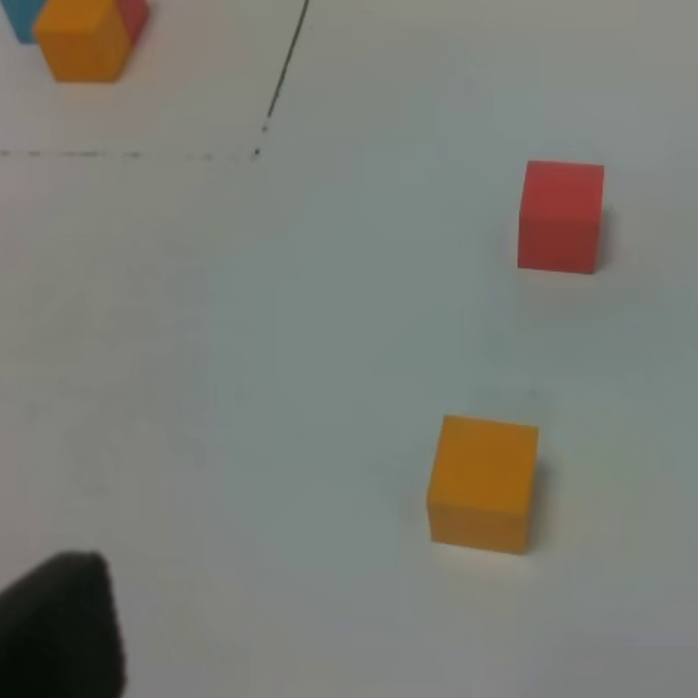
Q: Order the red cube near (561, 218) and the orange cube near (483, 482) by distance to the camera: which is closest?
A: The orange cube.
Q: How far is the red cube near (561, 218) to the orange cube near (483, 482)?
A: About 15.3 cm.
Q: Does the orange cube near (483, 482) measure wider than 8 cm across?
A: No.
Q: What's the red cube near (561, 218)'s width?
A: About 4.0 cm.
